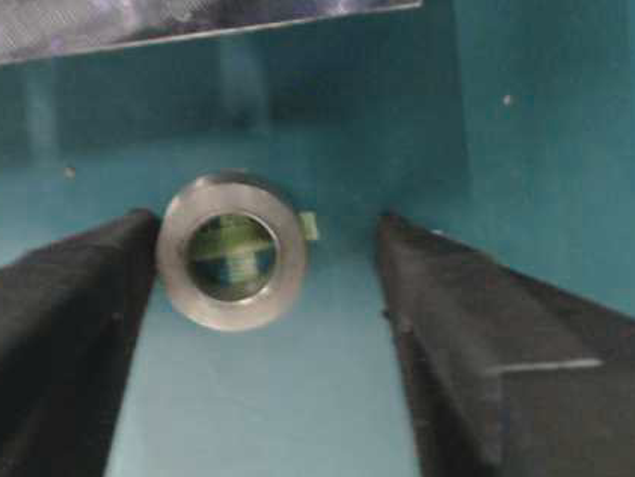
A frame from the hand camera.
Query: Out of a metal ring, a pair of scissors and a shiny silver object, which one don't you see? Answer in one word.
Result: Scissors
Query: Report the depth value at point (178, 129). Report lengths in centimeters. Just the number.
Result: 16.2
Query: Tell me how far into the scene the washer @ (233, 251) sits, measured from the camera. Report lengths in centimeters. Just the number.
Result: 16.7
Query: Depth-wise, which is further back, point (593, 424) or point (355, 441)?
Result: point (355, 441)
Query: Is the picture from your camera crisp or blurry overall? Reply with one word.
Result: Blurry
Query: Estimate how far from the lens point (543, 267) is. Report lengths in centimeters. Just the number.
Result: 17.5
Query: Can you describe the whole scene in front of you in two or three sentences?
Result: A round metal ring lies on a blue-green surface, with a small pale greenish-yellow strip showing through its hole and beside it. My two dark gripper fingers come in from the left and right, with the ring near the left one. Part of a shiny silver object with a straight edge is visible at the top left.
